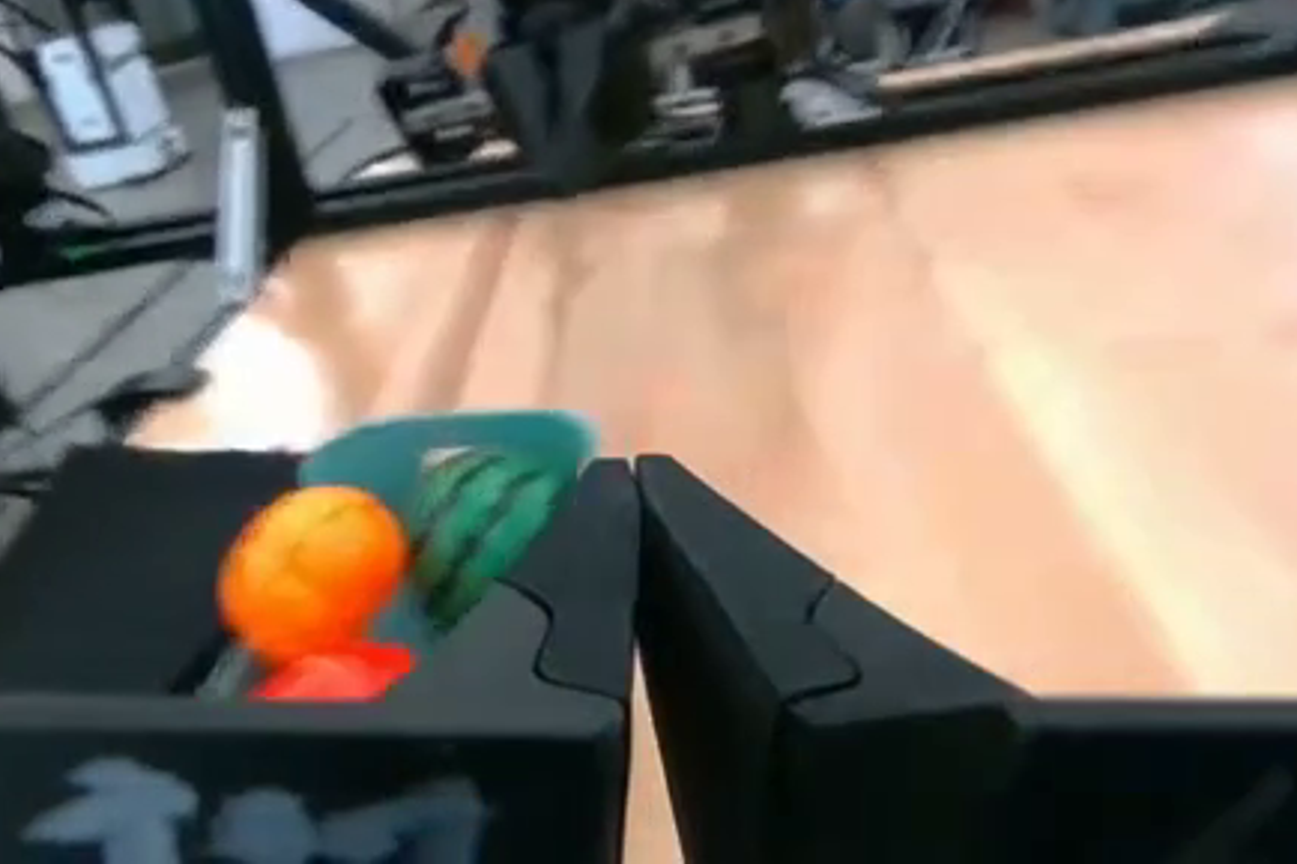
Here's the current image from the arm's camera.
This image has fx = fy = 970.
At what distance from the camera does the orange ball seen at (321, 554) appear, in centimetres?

26.7 cm

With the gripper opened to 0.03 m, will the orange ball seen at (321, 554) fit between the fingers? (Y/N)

N

